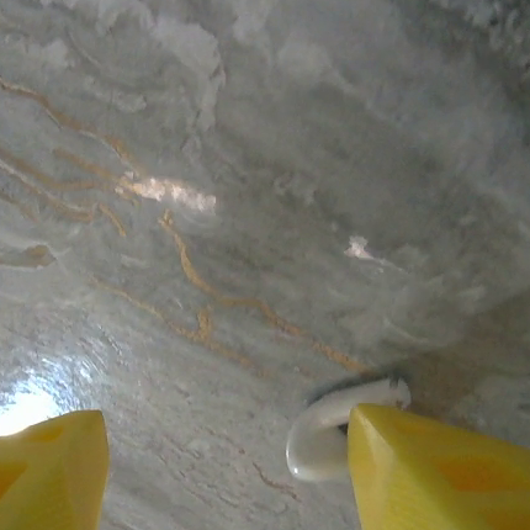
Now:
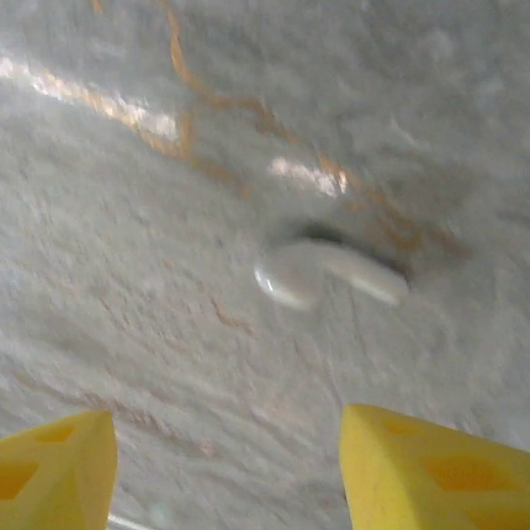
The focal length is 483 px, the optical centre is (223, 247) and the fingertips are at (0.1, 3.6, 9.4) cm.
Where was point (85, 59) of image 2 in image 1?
[118, 267]
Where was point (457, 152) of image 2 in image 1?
[457, 347]
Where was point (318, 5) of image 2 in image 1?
[294, 228]
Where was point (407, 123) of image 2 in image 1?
[399, 322]
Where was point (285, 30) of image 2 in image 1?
[270, 247]
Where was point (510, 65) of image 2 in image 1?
[488, 273]
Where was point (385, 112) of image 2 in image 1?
[376, 312]
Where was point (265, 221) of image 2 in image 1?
[287, 398]
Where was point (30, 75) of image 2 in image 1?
[80, 278]
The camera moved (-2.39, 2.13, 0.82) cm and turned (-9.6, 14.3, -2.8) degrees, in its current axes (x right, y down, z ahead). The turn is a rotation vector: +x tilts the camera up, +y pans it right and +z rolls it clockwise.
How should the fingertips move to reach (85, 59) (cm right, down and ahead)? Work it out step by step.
Same point in image 1: (118, 267)
Lens distortion: small
Corrected for the turn = (118, 267) rotated by (9.6, -14.3, 2.8) degrees = (-19, 175)
Parallax in y = 175 - 59 = 116 px
Pixels from centre = 175 - 247 = -72 px
Depth = (focal length · move down - pixels from centre · move ahead) / parallax = (483 · 2.13 - (-72) · 0.82) / 116 = (1028.79 - (-59.04)) / 116 = 1087.83 / 116 = 9.4 cm
Right of the camera = (x - centre x) · depth / focal length = (85 - 223) · 9.4 / 483 = -2.7 cm
Down from the camera = (y - centre y) · depth / focal length = (59 - 247) · 9.4 / 483 = -3.7 cm
From the fingertips = (right, down, depth) - fingertips = (-2.7, -3.7, 9.4) - (0.1, 3.6, 9.4) = (-2.8, -7.3, 0.0) cm
Is that point where the fingertips would close? no
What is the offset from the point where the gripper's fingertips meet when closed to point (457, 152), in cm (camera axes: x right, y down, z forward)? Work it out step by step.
Same point in image 1: (457, 347)
Lens distortion: small
Corrected for the turn = (457, 347) rotated by (9.6, -14.3, 2.8) degrees = (316, 267)
Parallax in x = 316 - 457 = -141 px
Pixels from centre = 316 - 223 = 93 px
Depth = (focal length · move right - pixels from centre · move ahead) / parallax = (483 · (-2.39) - 93 · 0.82) / (-141) = (-1154.37 - 76.26) / (-141) = -1230.63 / (-141) = 8.7 cm
Right of the camera = (x - centre x) · depth / focal length = (457 - 223) · 8.7 / 483 = 4.2 cm
Down from the camera = (y - centre y) · depth / focal length = (152 - 247) · 8.7 / 483 = -1.7 cm
From the fingertips = (right, down, depth) - fingertips = (4.2, -1.7, 8.7) - (0.1, 3.6, 9.4) = (4.1, -5.3, -0.7) cm
Is that point where the fingertips would close? no
